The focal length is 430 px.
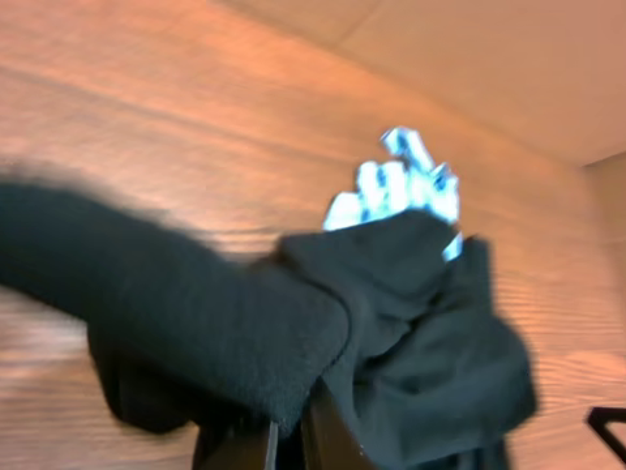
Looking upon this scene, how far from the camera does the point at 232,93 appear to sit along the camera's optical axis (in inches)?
16.87

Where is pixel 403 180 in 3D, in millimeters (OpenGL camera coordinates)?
(107, 64, -511)

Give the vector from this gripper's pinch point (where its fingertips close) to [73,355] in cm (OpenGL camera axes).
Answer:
(-16.0, -5.0, -18.9)

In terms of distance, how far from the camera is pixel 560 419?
0.609m

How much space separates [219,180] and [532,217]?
566mm

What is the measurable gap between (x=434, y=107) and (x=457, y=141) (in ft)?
0.202

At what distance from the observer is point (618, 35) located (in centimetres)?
54.5

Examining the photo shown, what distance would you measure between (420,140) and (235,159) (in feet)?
0.978

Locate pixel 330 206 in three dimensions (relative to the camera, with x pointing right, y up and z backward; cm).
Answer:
(1.9, 3.1, -46.4)

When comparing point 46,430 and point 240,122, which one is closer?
point 46,430

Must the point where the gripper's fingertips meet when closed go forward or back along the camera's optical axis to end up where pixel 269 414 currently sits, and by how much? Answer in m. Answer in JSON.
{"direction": "back", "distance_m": 0.026}

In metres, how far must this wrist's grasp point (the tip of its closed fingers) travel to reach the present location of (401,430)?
0.312

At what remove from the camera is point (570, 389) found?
64.4 cm

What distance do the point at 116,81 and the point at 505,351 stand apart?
451 millimetres

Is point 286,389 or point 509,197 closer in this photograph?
point 286,389

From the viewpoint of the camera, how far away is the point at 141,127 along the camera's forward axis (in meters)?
0.360

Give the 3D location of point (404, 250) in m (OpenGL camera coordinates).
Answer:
(0.097, -0.016, -0.456)

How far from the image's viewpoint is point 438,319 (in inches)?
16.93

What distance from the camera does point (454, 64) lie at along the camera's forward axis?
0.580 metres

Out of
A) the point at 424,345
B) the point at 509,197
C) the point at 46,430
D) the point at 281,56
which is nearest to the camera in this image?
the point at 46,430

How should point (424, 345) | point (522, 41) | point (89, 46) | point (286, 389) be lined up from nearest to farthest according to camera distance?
1. point (286, 389)
2. point (89, 46)
3. point (424, 345)
4. point (522, 41)

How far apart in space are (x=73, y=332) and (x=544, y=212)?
2.441 ft

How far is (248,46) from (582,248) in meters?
0.703

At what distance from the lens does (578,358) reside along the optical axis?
0.685 meters

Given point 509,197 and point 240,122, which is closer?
point 240,122

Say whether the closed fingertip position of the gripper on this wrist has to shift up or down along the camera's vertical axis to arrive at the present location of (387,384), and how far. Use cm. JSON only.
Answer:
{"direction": "down", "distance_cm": 9.8}

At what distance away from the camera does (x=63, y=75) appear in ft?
1.090
